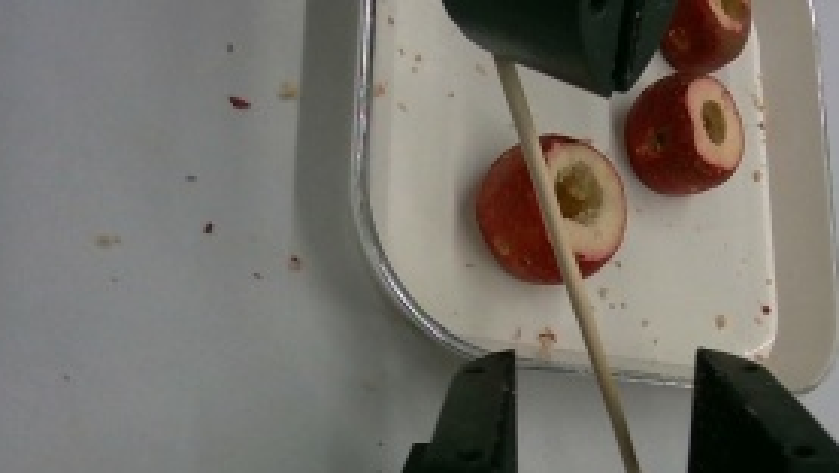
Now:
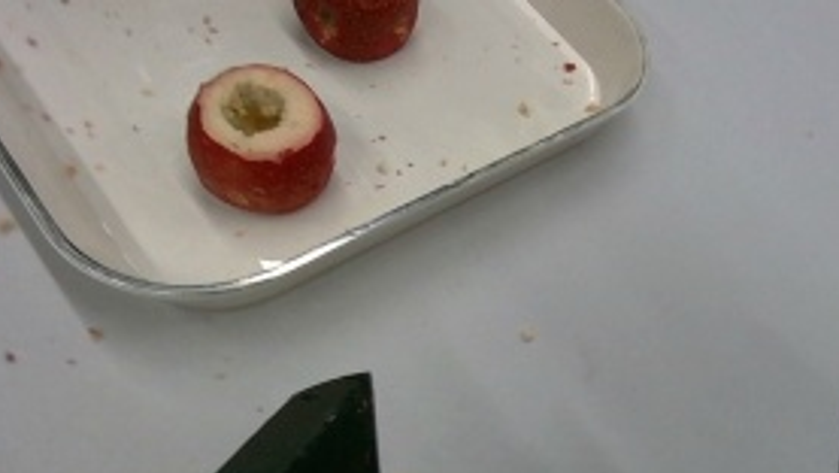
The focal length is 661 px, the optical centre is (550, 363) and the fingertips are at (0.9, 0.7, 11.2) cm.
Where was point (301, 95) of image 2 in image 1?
[617, 212]
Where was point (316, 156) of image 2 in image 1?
[589, 270]
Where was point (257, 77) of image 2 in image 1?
[597, 168]
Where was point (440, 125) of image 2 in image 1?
[662, 287]
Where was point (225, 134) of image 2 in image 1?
[550, 203]
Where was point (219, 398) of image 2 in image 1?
[358, 412]
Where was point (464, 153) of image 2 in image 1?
[663, 326]
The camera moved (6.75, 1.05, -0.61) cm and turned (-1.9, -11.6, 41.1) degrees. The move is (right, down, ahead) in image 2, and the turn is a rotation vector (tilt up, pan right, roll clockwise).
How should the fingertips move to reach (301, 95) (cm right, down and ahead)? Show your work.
Same point in image 1: (617, 212)
Lens distortion: small
With the camera's turn undone = (617, 212) rotated by (1.9, 11.6, -41.1) degrees = (617, 133)
Shift in x = 617 − 301 = 316 px
Pixels from centre = 617 − 550 = 67 px
Depth = (focal length × move right − pixels from centre × move ahead) ÷ shift = (661 × 6.75 − 67 × (-0.61)) ÷ 316 = (4461.75 − (-40.87)) ÷ 316 = 4502.62 ÷ 316 = 14.2 cm
Right of the camera = (x − centre x) × depth ÷ focal length = (301 − 550) × 14.2 ÷ 661 = -5.3 cm
Down from the camera = (y − centre y) × depth ÷ focal length = (95 − 363) × 14.2 ÷ 661 = -5.8 cm
From the fingertips = (right, down, depth) − fingertips = (-5.3, -5.8, 14.2) − (0.9, 0.7, 11.2) = (-6.2, -6.5, 3.0) cm
Would closing now pinch that exact spot? no
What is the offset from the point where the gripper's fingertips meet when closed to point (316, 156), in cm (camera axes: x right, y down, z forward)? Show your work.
Same point in image 1: (589, 270)
Lens distortion: small
With the camera's turn undone = (589, 270) rotated by (1.9, 11.6, -41.1) degrees = (634, 197)
Shift in x = 634 − 316 = 318 px
Pixels from centre = 634 − 550 = 84 px
Depth = (focal length × move right − pixels from centre × move ahead) ÷ shift = (661 × 6.75 − 84 × (-0.61)) ÷ 318 = (4461.75 − (-51.24)) ÷ 318 = 4512.99 ÷ 318 = 14.2 cm
Right of the camera = (x − centre x) × depth ÷ focal length = (316 − 550) × 14.2 ÷ 661 = -5.0 cm
Down from the camera = (y − centre y) × depth ÷ focal length = (156 − 363) × 14.2 ÷ 661 = -4.4 cm
From the fingertips = (right, down, depth) − fingertips = (-5.0, -4.4, 14.2) − (0.9, 0.7, 11.2) = (-5.9, -5.1, 3.0) cm
Would closing now pinch that exact spot? no
